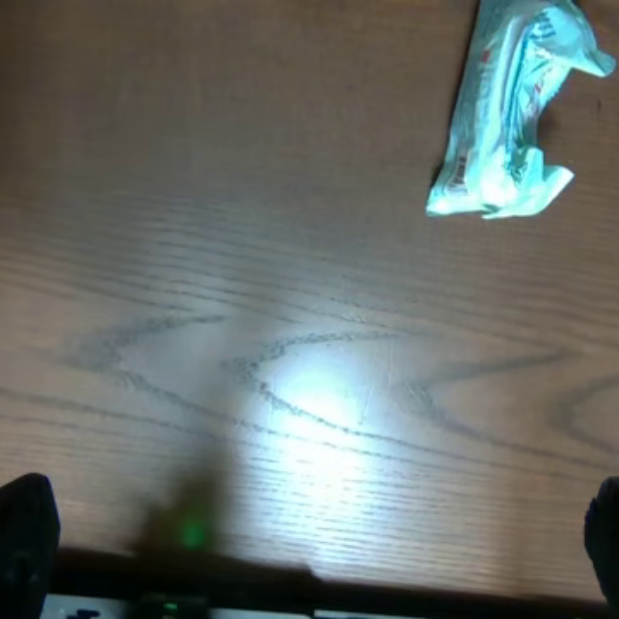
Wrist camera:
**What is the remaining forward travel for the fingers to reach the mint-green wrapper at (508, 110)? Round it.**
8 inches

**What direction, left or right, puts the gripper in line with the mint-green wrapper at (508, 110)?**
Right

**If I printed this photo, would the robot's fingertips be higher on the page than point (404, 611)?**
Yes

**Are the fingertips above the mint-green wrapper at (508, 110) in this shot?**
No

